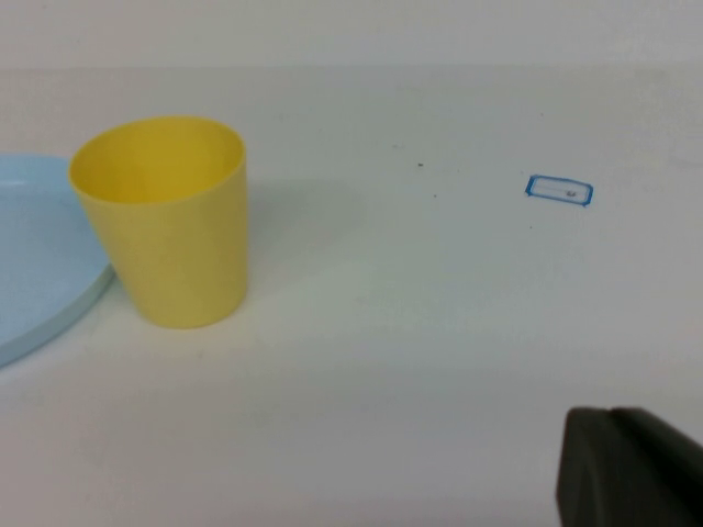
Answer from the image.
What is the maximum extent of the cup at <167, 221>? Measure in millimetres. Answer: 102
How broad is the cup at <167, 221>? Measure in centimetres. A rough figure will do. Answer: 7
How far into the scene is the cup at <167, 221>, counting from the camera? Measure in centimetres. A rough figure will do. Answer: 27
